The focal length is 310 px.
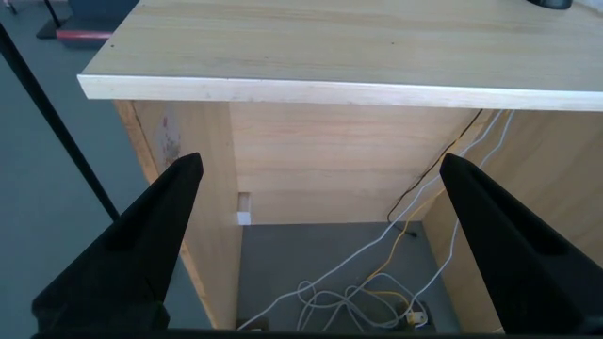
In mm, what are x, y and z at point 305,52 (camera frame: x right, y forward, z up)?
(4, 231, 93)

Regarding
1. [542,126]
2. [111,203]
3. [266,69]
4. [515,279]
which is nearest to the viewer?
[515,279]

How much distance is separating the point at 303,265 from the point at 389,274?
0.313m

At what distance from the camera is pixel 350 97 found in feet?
0.668

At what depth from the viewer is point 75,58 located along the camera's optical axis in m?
1.795

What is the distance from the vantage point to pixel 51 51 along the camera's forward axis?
1816 millimetres

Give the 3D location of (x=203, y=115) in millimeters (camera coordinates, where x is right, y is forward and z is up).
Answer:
(-155, 495, 98)

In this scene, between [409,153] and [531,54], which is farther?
[409,153]

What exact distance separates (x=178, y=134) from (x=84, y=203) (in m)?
1.176

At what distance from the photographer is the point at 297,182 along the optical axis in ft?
3.362

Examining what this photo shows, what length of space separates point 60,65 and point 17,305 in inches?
53.86

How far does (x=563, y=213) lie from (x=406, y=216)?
0.586 metres

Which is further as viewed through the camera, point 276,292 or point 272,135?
point 276,292

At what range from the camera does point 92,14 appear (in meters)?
2.057

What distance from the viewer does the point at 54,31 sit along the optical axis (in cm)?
193.5

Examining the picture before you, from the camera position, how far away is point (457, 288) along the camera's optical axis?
1.051m

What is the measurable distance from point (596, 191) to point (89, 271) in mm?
844

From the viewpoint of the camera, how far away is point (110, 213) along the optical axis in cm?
86.1

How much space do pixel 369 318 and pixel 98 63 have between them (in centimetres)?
106.0

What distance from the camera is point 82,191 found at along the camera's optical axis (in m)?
1.290

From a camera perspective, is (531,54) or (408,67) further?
(531,54)

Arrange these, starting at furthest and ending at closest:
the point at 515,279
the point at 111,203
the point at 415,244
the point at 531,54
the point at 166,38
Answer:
the point at 415,244, the point at 111,203, the point at 531,54, the point at 166,38, the point at 515,279

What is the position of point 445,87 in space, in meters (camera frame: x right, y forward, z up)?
(0.097, 0.206, 0.060)
